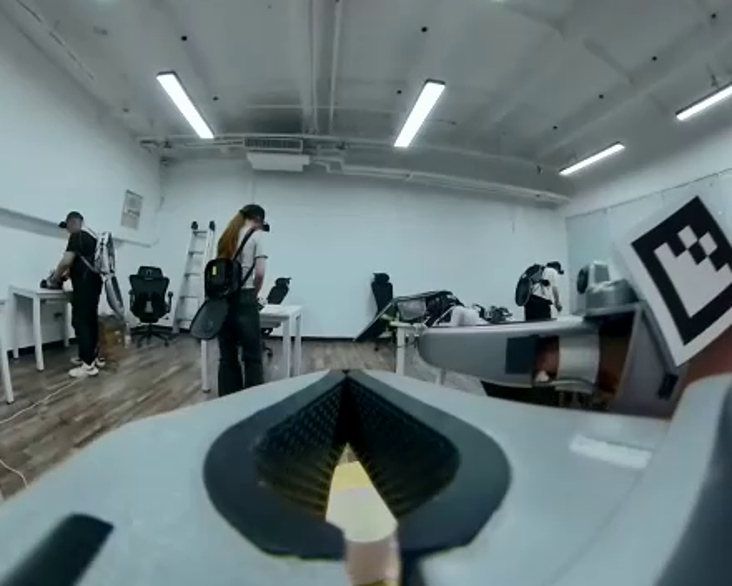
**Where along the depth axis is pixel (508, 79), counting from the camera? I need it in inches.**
90.4 in

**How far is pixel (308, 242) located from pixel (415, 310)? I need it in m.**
2.559 m

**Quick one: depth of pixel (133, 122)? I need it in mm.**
2043 mm

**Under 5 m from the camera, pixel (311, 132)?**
Yes

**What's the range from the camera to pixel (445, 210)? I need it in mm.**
4166 mm

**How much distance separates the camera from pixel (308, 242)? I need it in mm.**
3776 mm

